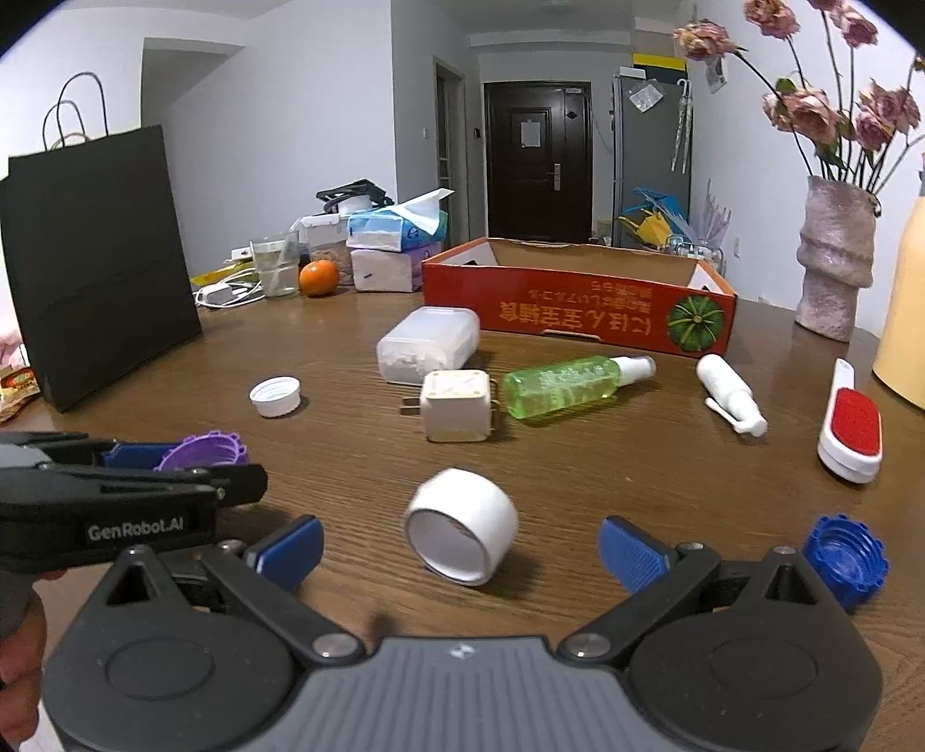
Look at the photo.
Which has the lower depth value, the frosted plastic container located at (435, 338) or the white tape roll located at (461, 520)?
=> white tape roll
